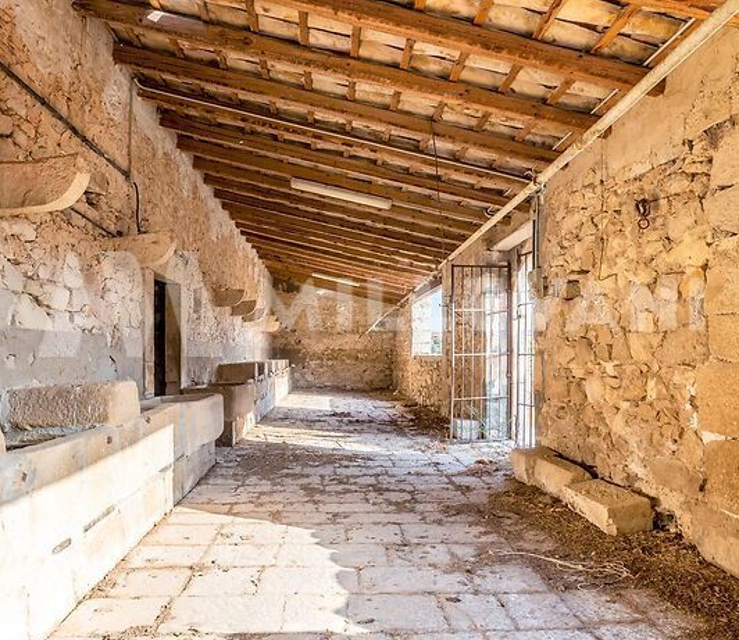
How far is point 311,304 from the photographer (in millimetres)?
17014

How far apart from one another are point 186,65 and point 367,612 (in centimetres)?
411

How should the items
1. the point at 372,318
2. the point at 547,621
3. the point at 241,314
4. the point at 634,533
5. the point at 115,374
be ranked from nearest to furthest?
the point at 547,621
the point at 634,533
the point at 115,374
the point at 241,314
the point at 372,318

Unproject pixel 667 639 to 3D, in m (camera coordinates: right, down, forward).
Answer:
(1.16, 1.24, 2.23)

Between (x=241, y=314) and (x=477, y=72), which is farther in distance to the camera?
(x=241, y=314)

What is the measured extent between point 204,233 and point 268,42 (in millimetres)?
4159

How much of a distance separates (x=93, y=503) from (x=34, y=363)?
1.13 metres

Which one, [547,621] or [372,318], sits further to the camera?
[372,318]

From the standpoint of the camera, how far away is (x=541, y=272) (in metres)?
4.82

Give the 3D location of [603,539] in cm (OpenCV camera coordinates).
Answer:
(135, 126, 329)

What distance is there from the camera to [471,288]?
7.84 m

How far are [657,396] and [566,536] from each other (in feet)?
3.24

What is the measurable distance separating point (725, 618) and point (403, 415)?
24.6 feet

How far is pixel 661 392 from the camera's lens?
10.6 ft

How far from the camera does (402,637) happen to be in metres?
2.24

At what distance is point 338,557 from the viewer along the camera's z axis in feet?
10.1

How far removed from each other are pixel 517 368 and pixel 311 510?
13.5 ft

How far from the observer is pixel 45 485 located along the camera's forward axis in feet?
7.26

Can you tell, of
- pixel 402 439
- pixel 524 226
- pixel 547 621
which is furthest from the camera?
pixel 402 439

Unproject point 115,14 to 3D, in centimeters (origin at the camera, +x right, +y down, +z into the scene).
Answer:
(-177, -213, 388)

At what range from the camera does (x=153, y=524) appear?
3.54 meters

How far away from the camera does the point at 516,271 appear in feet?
24.0

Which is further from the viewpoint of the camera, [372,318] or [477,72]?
[372,318]
